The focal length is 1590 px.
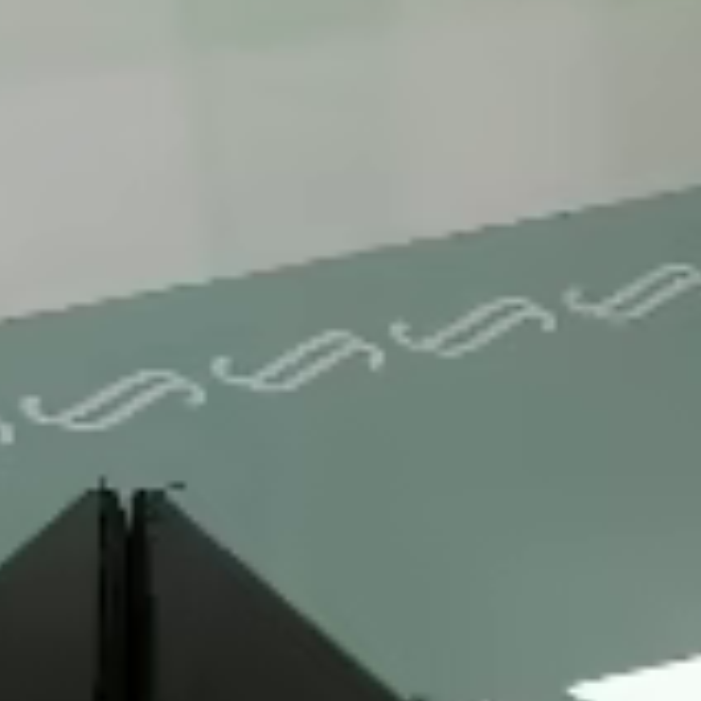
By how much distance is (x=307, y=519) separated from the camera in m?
0.301

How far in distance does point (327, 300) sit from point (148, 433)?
4.1 centimetres

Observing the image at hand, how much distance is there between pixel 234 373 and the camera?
0.946 feet

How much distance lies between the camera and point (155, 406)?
28.4 cm

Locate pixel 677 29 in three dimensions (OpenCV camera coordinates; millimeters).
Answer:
(61, -60, 305)

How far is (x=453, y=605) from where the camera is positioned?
1.039 ft

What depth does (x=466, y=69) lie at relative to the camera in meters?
0.291

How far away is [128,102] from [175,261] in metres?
0.029

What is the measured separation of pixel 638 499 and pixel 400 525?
51mm

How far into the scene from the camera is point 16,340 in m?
0.272

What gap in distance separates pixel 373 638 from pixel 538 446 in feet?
0.161

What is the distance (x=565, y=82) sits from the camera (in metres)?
0.299

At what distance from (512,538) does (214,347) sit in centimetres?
7.4

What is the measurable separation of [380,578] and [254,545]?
2.7 centimetres

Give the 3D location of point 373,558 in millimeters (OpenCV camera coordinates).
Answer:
(4, 40, 308)

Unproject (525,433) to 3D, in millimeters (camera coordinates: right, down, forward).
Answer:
(33, 16, 314)

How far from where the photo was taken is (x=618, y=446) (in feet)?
1.056

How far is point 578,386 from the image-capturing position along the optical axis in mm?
315
